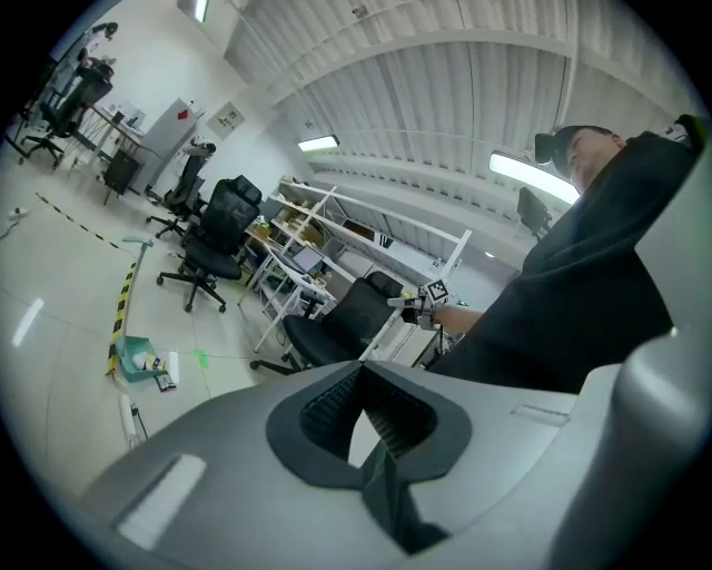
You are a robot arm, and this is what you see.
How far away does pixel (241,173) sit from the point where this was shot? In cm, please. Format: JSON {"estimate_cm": 259.2}
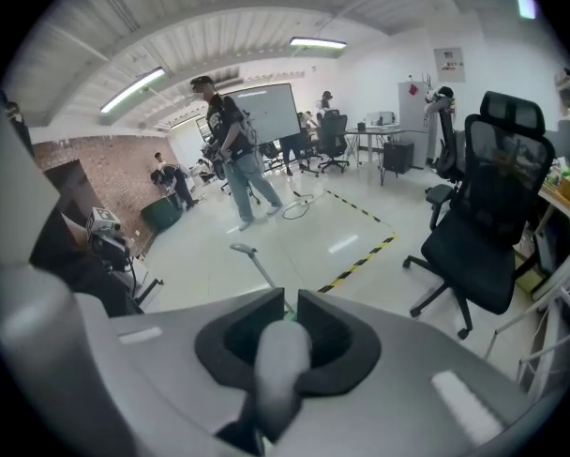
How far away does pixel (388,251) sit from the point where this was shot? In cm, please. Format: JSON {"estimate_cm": 99.2}
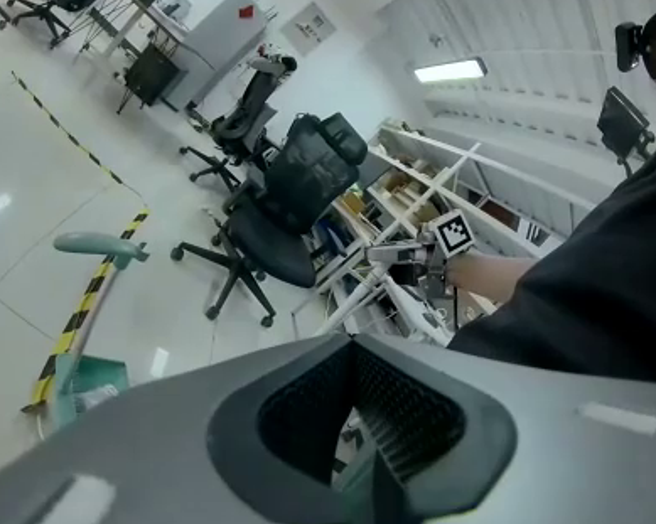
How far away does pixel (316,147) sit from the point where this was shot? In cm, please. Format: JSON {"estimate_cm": 135.2}
